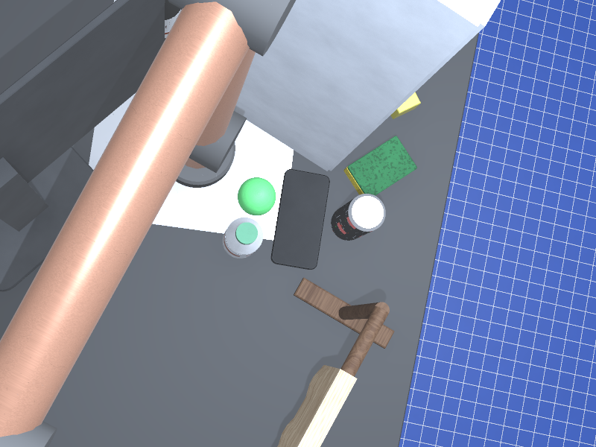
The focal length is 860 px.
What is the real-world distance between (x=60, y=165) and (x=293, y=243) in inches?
14.14

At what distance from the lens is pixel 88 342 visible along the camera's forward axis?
1242 millimetres

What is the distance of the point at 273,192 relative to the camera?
1.262 metres

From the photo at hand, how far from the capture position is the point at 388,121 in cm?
135.1

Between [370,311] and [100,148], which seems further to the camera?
[100,148]

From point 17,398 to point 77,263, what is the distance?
0.408 ft

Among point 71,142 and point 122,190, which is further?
point 71,142

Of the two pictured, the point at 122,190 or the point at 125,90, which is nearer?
the point at 122,190

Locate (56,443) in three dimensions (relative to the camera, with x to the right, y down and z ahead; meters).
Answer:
(-0.340, 0.311, 1.219)

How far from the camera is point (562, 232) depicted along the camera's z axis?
223.9 centimetres

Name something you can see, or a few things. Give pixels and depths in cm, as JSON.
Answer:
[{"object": "ball", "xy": [256, 196], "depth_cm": 124.7}, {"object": "can", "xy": [358, 217], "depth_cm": 118.7}, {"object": "bottle", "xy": [242, 238], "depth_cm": 118.1}, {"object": "phone", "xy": [300, 219], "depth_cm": 130.2}]

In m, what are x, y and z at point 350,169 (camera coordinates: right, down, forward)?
(0.079, -0.081, 1.299)

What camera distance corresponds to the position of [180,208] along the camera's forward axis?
4.216 feet

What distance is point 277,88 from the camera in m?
1.102

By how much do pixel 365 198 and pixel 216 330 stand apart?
0.298 metres

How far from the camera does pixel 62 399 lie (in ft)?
4.026

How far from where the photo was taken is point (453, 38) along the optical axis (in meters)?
0.730

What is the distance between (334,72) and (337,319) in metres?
0.462
